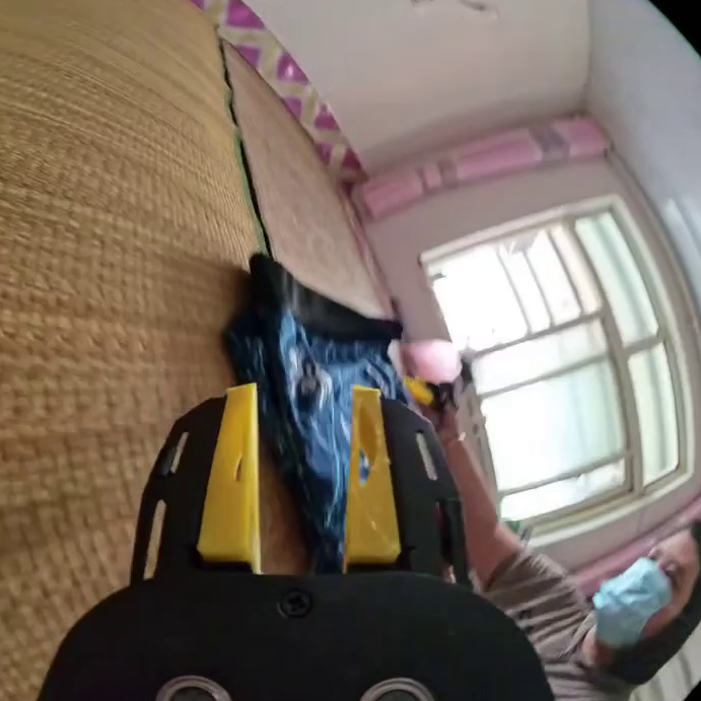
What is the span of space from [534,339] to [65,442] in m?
2.226

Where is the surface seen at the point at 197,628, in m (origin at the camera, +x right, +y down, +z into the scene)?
(-0.027, 0.051, 0.031)

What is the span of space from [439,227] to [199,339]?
6.837 ft

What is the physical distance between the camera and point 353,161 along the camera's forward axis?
1.906 m

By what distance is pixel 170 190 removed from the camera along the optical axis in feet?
0.607

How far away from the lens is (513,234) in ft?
6.124

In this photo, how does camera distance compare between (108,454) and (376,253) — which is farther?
(376,253)

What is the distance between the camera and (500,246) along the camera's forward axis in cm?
192.1

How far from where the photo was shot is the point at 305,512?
203 millimetres

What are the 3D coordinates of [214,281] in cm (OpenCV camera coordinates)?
(-10.5, -5.7, 20.5)

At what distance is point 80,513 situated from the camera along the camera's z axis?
64 millimetres

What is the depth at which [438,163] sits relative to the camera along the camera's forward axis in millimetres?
1805

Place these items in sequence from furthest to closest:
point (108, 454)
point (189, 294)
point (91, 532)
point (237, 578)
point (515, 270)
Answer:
point (515, 270) > point (189, 294) > point (108, 454) > point (91, 532) > point (237, 578)

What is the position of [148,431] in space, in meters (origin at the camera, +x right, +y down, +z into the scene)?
(-0.098, 0.038, 0.112)

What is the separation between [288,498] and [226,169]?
372 mm

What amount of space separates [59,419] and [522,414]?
223.7cm

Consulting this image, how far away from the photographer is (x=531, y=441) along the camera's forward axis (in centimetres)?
177.2

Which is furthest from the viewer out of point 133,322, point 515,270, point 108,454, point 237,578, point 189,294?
point 515,270

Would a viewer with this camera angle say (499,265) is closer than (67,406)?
No

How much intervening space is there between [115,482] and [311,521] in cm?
15.9

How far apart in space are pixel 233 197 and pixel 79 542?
13.51 inches

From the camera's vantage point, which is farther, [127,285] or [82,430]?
[127,285]

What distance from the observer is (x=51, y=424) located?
0.067 meters
